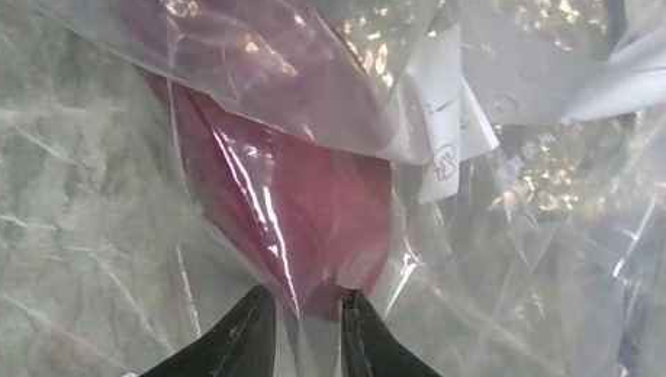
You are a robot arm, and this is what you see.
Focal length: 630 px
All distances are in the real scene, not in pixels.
Question: How distant is point 52,70 from point 510,26?
Answer: 5.4 inches

Question: Estimate how far from the lens point 335,287 is.
Answer: 6.8 inches

Question: Guess how far point 269,332 is from the lens.
Answer: 5.2 inches

Question: In this picture, how far from the camera is point 52,70?
Answer: 7.2 inches

Question: I want to know how far point 546,55 is from the camera.
Answer: 7.9 inches

Question: What's the z-distance of point 134,279 from the camera?
Answer: 7.4 inches

Question: How far away does point 584,371 sit from the point where this was shot?
Answer: 8.3 inches

Question: So how far away from us is point 510,26 in this picture?
Answer: 7.8 inches

